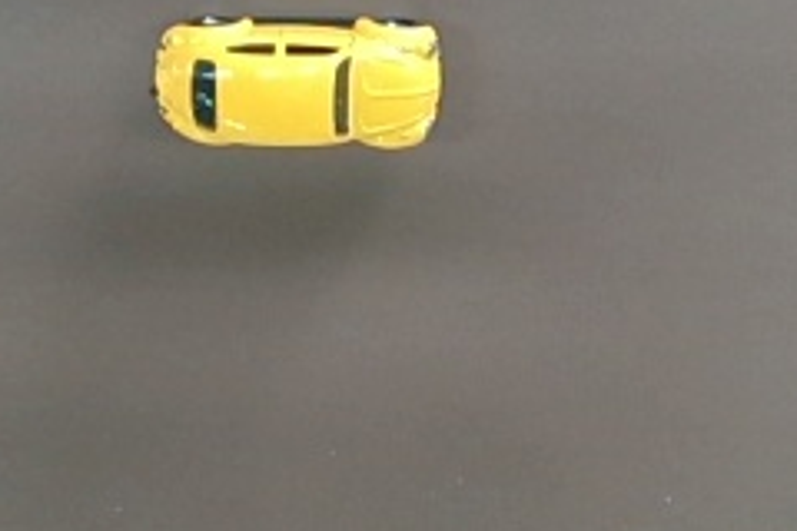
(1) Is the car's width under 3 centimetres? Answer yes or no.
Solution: No.
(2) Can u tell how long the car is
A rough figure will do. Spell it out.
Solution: Eleven centimetres.
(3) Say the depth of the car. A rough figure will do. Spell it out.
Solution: Forty-six centimetres.
